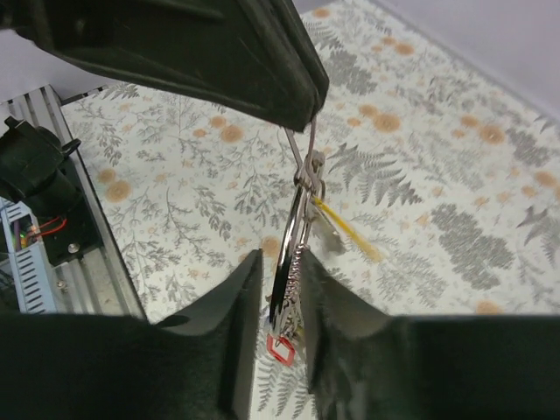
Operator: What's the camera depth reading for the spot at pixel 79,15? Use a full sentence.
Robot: Measured from the camera, the spot at pixel 79,15 is 10.1 cm away.
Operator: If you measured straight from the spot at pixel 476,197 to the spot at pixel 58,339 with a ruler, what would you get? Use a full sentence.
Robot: The real-world distance between the spot at pixel 476,197 and the spot at pixel 58,339 is approximately 55.9 cm.
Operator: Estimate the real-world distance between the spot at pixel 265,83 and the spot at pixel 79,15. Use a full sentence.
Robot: distance from the spot at pixel 265,83 to the spot at pixel 79,15 is roughly 6.0 cm
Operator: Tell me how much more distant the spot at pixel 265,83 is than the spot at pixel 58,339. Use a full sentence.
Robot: The spot at pixel 265,83 is more remote from the camera than the spot at pixel 58,339 by 6.5 cm.
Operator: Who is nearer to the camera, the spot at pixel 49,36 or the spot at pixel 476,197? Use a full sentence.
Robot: Depth-wise, of the spot at pixel 49,36 and the spot at pixel 476,197, the nearer is the spot at pixel 49,36.
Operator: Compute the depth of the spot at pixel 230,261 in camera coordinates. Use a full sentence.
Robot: The spot at pixel 230,261 is at a depth of 45.8 cm.
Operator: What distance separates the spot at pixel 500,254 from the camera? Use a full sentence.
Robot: From the lens, the spot at pixel 500,254 is about 45.1 cm away.
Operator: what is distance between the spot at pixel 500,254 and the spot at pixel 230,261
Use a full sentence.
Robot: Measured in 3D, the distance from the spot at pixel 500,254 to the spot at pixel 230,261 is 36.0 cm.
